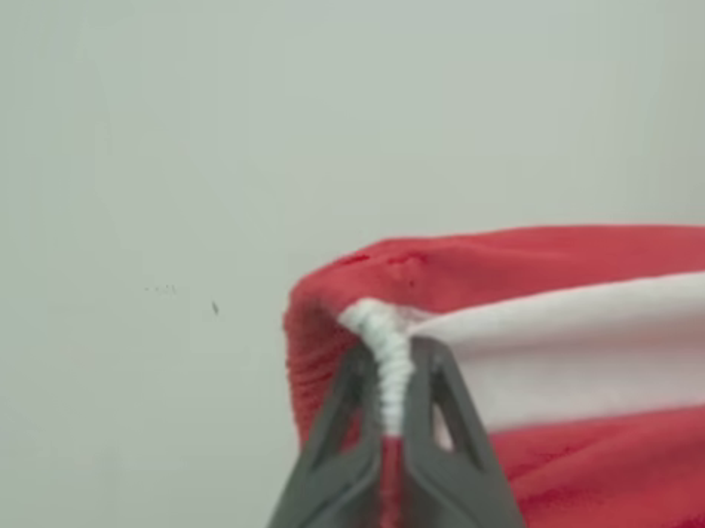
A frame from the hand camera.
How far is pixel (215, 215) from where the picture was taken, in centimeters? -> 50.0
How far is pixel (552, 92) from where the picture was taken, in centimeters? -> 56.0
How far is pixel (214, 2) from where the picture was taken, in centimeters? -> 50.0
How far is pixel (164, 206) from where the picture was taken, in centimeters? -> 49.3
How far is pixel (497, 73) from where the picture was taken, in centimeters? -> 54.9
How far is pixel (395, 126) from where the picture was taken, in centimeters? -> 52.9
